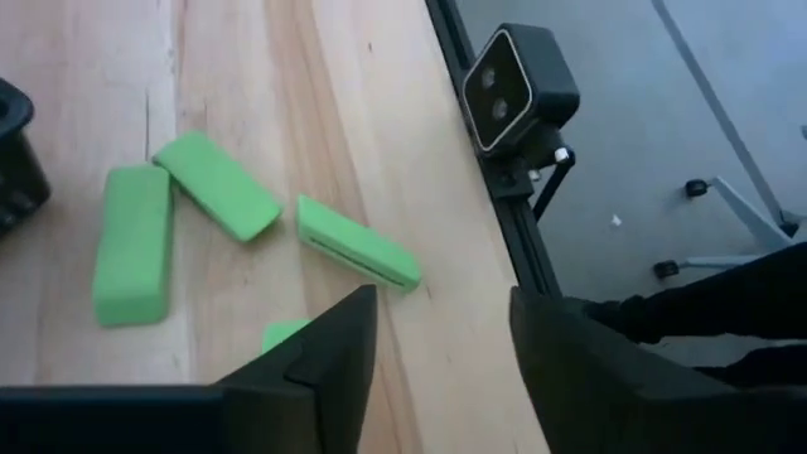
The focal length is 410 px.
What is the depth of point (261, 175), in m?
0.181
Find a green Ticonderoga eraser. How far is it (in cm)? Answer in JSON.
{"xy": [214, 178], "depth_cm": 16.4}
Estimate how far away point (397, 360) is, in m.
0.167
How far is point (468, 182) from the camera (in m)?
0.207
